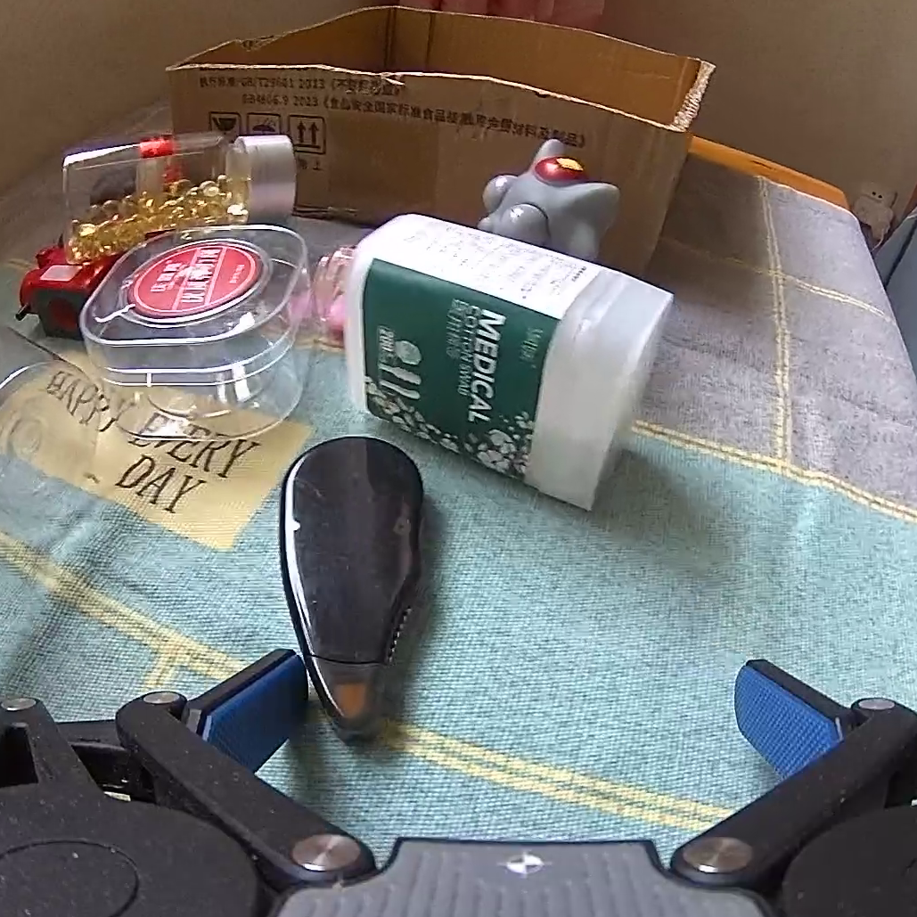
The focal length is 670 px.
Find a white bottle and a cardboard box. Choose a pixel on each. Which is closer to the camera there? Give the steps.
White bottle: at (509, 352), depth ≈ 15.9 cm
Cardboard box: at (400, 110), depth ≈ 23.9 cm
Comparison: 15.9 < 23.9
Closer to the camera: white bottle
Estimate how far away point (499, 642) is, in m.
0.164
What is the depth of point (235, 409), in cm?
18.9
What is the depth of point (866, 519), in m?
0.211
